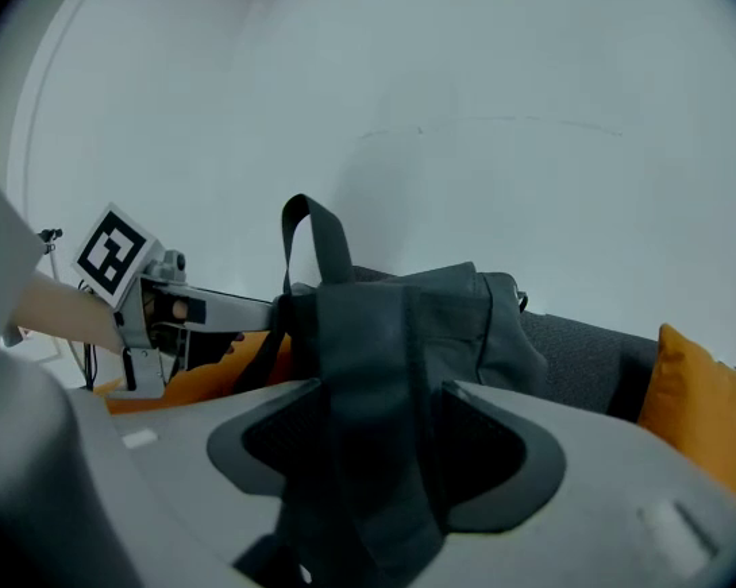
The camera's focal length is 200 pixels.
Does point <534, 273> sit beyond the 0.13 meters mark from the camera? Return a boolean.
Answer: True
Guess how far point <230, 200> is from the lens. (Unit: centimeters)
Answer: Approximately 71.0 centimeters
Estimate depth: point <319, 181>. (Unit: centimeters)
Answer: Approximately 45.7 centimeters
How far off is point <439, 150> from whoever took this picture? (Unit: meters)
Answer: Approximately 0.290 meters
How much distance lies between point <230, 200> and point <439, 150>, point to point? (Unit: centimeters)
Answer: Approximately 81.6 centimeters
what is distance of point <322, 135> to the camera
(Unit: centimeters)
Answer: Approximately 41.8 centimeters
